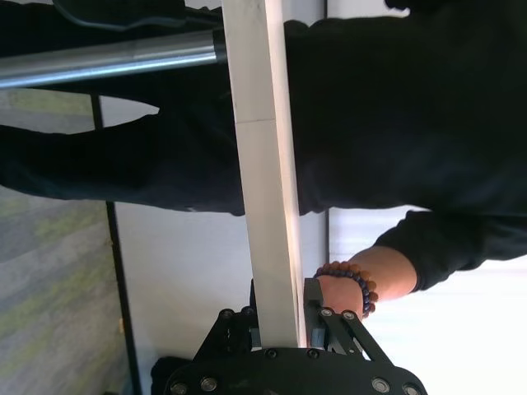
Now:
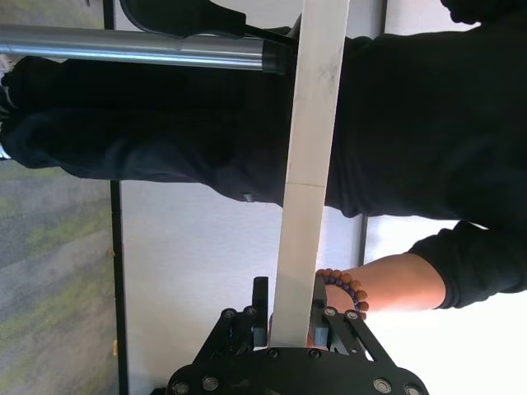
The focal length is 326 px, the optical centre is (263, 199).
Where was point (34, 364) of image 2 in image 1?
[53, 337]
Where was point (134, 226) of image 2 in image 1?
[127, 217]
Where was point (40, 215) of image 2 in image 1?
[44, 211]
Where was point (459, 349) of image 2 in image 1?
[418, 296]
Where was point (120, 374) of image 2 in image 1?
[128, 349]
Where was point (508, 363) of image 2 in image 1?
[459, 303]
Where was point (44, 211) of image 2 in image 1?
[47, 208]
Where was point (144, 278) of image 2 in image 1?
[141, 262]
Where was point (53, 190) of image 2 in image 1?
hidden
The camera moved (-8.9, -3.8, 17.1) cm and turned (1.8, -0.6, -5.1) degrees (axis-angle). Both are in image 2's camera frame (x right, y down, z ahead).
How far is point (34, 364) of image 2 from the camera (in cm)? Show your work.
Same point in image 1: (53, 337)
Lens distortion: small
With the camera's turn undone = (53, 337) rotated by (-1.8, 0.6, 5.1) degrees = (43, 329)
Parallax in y = 329 - 364 = -35 px
Pixels from centre = 329 - 199 = 130 px
Depth = (focal length · move down - pixels from centre · move ahead) / parallax = (326 · (-3.8) - 130 · 17.1) / (-35) = (-1238.8 - 2223) / (-35) = -3461.8 / (-35) = 98.9 cm
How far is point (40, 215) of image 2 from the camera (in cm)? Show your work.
Same point in image 1: (44, 211)
Lens distortion: small
With the camera's turn undone = (44, 211) rotated by (-1.8, 0.6, 5.1) degrees = (48, 202)
Parallax in y = 202 - 215 = -13 px
Pixels from centre = 202 - 199 = 3 px
Depth = (focal length · move down - pixels from centre · move ahead) / parallax = (326 · (-3.8) - 3 · 17.1) / (-13) = (-1238.8 - 51.3) / (-13) = -1290.1 / (-13) = 99.2 cm
